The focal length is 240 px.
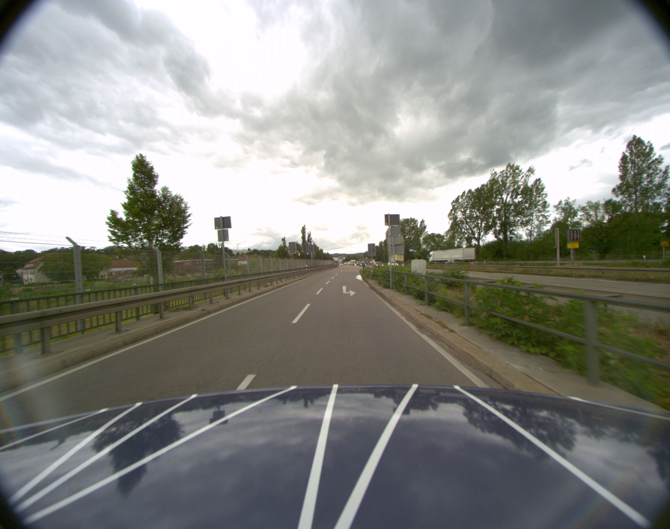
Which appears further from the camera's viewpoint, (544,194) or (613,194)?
(544,194)

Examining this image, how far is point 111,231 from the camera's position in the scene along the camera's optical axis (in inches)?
313

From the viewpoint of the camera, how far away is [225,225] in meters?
11.6

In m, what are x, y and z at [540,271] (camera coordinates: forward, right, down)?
(20.23, 17.54, 0.36)

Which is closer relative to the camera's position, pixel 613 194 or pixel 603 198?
pixel 613 194

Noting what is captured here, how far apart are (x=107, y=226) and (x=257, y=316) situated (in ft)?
18.8

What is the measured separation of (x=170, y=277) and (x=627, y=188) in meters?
55.3

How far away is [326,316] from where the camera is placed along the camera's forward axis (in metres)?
7.60

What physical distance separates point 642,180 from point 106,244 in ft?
185

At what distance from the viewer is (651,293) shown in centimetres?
1049

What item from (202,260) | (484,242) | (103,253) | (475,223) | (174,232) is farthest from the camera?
(484,242)

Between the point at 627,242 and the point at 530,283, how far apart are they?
147ft

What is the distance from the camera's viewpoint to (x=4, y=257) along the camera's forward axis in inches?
171

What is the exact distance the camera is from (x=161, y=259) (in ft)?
28.4

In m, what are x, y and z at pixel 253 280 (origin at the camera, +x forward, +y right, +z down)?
(13.68, -4.80, 0.80)

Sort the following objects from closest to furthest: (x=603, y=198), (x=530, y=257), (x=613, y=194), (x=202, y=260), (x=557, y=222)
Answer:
(x=202, y=260) < (x=613, y=194) < (x=603, y=198) < (x=557, y=222) < (x=530, y=257)

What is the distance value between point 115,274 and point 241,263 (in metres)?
8.12

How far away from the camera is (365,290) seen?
48.0 feet

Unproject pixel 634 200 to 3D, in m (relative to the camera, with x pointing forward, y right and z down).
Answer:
(33.39, 42.30, -9.43)

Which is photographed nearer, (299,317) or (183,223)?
(299,317)

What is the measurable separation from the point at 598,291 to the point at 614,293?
0.74 m

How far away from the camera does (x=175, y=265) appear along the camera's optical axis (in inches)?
348

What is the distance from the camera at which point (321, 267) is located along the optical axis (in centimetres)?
4394
